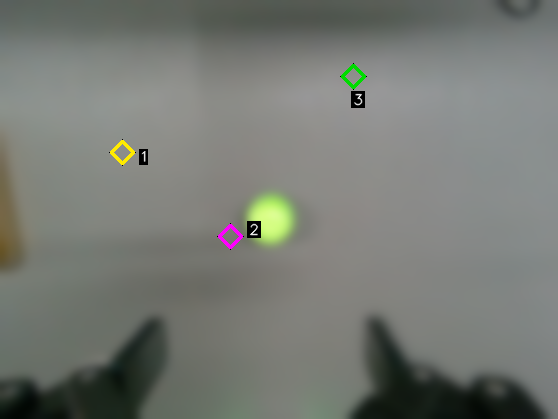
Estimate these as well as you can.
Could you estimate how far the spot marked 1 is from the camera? ~21.8 in
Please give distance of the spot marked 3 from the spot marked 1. ~15.5 in
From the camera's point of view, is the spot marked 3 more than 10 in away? yes
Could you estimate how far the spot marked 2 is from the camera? ~23.1 in
